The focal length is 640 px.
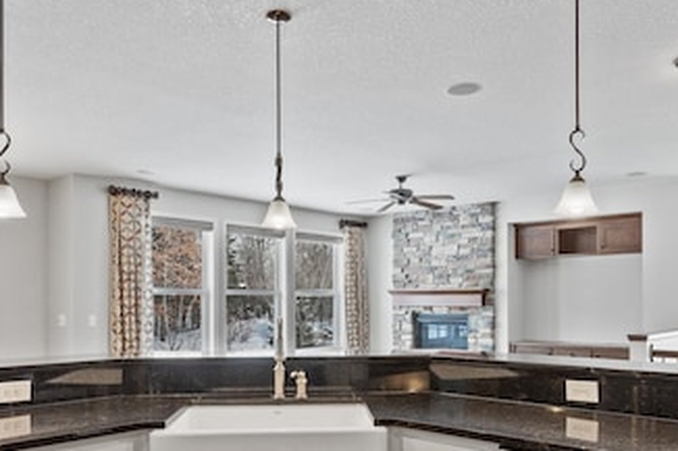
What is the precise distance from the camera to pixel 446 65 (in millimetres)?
3441

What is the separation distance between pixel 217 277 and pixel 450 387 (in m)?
4.83

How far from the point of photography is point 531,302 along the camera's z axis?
24.9 feet

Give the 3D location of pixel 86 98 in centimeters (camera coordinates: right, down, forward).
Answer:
(-152, -74, 399)

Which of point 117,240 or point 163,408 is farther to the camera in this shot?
point 117,240

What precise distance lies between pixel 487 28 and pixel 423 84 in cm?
78

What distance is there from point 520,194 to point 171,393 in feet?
17.5

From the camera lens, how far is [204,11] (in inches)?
111

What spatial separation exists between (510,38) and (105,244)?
463 cm

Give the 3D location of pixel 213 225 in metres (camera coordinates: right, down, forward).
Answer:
(-1.43, 0.03, 7.34)

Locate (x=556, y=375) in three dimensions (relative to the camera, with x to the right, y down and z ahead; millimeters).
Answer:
(919, 635, 2614)

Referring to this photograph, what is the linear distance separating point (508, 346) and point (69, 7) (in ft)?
19.6

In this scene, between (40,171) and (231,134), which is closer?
(231,134)

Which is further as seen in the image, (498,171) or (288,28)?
(498,171)

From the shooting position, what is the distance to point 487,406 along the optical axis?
2.61 meters

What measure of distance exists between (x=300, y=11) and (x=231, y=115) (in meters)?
1.59

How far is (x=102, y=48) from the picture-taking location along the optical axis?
323 cm

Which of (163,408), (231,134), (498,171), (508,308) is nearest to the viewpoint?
(163,408)

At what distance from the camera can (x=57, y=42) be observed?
316cm

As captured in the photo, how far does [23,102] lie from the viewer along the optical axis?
13.3 ft

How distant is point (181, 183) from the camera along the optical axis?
6.67m

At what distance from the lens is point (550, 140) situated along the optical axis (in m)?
4.95

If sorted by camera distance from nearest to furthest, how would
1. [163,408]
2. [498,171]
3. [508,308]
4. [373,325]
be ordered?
[163,408] → [498,171] → [508,308] → [373,325]
